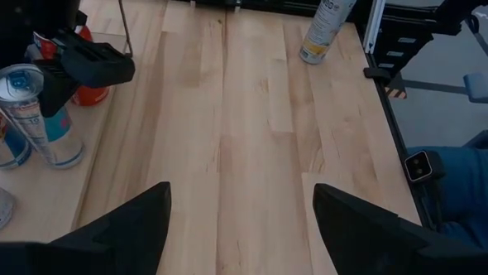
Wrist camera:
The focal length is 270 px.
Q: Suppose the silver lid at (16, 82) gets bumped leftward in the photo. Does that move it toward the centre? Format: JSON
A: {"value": "no"}
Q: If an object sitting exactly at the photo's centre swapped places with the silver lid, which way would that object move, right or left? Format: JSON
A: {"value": "left"}
